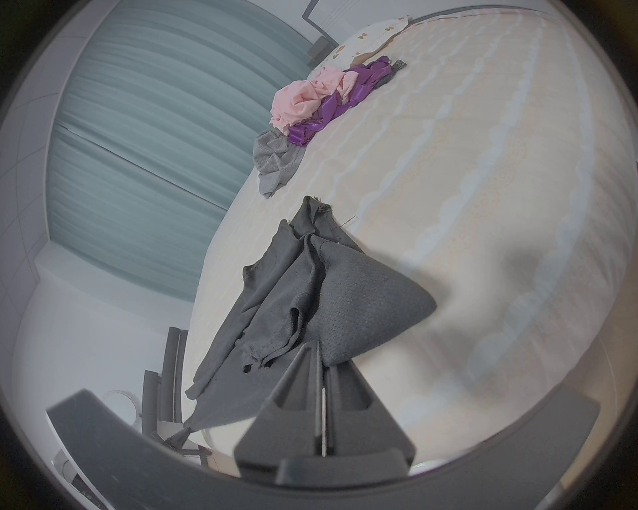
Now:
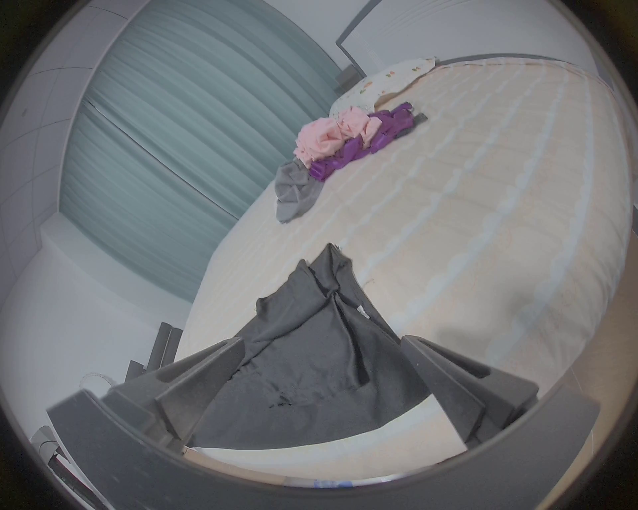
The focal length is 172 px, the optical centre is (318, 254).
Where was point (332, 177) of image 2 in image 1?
[314, 140]
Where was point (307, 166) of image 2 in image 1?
[285, 133]
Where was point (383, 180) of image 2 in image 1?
[367, 125]
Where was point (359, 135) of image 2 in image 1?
[336, 91]
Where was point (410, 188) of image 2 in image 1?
[398, 123]
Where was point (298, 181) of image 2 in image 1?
[277, 148]
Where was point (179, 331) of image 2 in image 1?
[186, 332]
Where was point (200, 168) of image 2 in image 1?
[181, 165]
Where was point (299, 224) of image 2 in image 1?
[283, 192]
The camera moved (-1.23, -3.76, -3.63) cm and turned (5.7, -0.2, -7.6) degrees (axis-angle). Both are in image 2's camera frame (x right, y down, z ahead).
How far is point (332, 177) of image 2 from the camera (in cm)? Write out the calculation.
Match in image 1: (314, 140)
Lens distortion: too large to triangulate
Depth: about 45.1 cm
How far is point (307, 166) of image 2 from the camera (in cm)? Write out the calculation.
Match in image 1: (285, 133)
Lens distortion: too large to triangulate
Depth: about 46.3 cm
